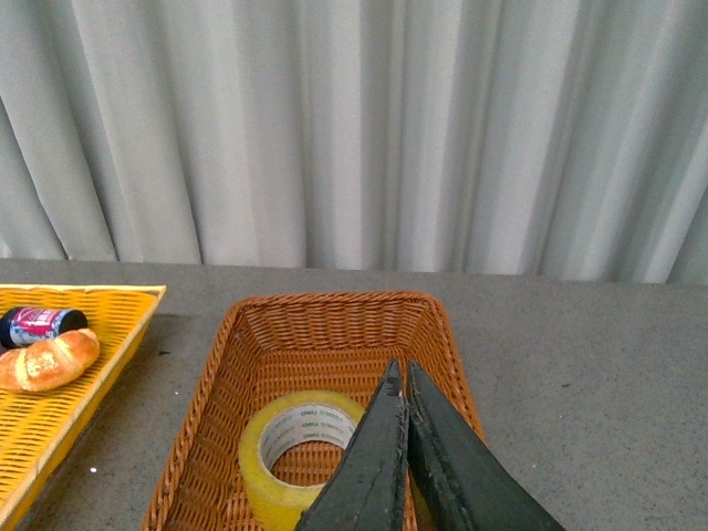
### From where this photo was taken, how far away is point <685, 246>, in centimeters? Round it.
67 centimeters.

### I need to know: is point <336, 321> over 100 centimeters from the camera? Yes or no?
No.

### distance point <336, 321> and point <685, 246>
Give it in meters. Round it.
0.56 meters.

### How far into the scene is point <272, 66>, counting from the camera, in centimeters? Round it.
56 centimeters.

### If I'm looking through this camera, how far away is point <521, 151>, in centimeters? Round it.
61 centimeters.

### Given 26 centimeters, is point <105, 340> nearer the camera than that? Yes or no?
No.

